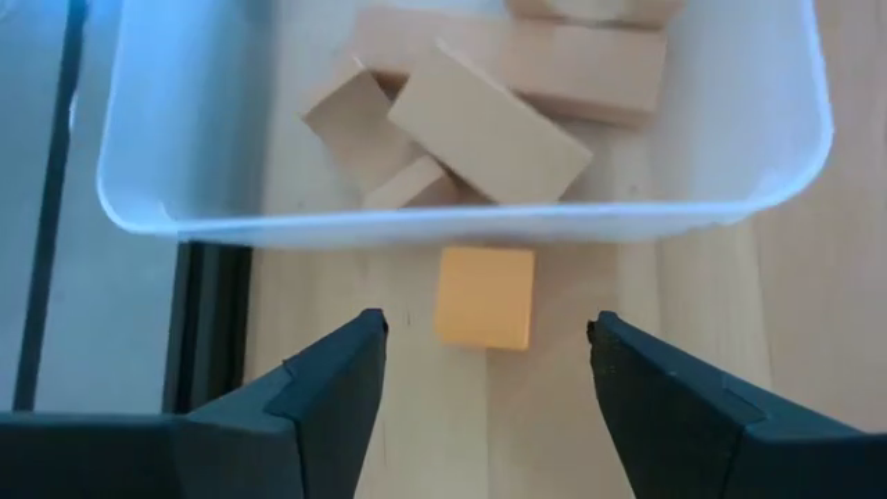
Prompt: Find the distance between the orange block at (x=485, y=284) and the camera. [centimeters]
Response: 14.0 centimeters

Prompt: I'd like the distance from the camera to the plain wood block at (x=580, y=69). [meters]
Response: 0.158 meters

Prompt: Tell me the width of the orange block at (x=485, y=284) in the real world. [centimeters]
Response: 2.9 centimeters

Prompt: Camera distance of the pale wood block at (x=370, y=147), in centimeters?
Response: 17.1 centimeters

